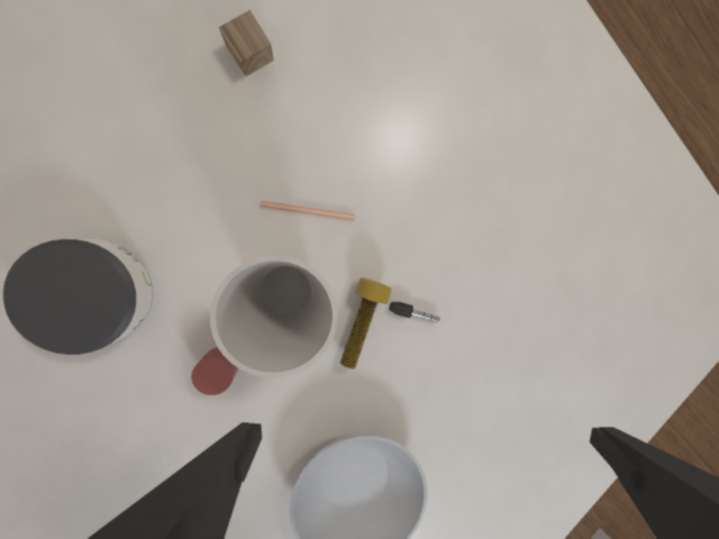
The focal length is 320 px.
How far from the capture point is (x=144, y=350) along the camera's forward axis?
0.900 ft

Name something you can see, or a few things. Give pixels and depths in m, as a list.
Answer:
- can (76,294): 0.231 m
- plug (410,311): 0.298 m
- block (247,43): 0.247 m
- bolt (363,318): 0.282 m
- cylinder (214,373): 0.260 m
- bowl (360,491): 0.313 m

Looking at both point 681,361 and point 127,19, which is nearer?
point 127,19

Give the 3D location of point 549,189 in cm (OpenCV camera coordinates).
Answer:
(19.1, -8.1, 32.5)

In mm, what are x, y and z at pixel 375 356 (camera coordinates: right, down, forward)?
(16, 83, 309)

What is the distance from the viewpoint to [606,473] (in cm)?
36.6

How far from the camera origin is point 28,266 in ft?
0.74

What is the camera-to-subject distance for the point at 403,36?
289 mm

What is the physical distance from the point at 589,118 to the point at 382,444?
38.1 centimetres

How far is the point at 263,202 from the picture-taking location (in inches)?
10.86

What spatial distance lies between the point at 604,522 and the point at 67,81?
7.085 feet

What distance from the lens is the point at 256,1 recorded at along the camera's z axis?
0.875 ft

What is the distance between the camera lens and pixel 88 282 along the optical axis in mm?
232

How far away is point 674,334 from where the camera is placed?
1.202 feet

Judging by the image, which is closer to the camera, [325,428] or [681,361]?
[325,428]

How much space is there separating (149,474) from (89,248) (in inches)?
7.94

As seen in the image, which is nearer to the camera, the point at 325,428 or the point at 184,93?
the point at 184,93

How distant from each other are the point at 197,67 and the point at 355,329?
0.830ft
